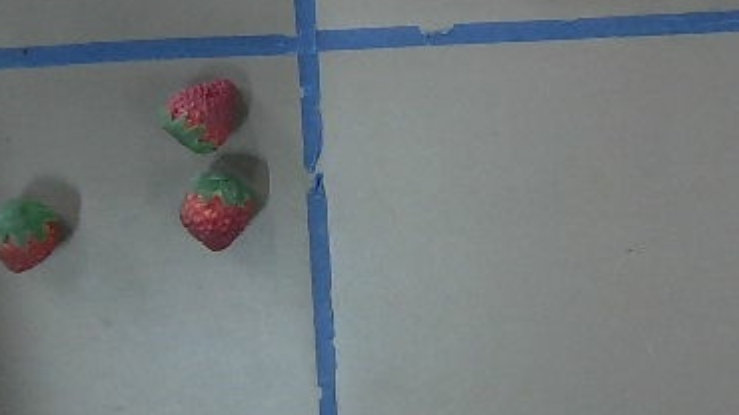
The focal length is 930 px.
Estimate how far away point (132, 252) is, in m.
0.46
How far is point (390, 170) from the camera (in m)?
0.45
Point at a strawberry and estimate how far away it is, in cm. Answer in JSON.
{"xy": [202, 114], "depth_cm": 41.8}
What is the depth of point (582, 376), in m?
0.46
